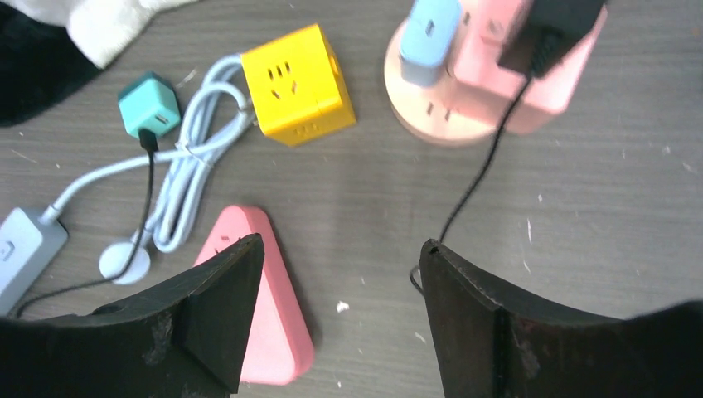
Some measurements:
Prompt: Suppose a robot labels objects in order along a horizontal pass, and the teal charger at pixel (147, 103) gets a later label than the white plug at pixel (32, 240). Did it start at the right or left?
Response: left

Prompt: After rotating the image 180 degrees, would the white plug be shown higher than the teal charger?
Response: yes

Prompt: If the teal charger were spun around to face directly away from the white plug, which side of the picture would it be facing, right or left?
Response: right

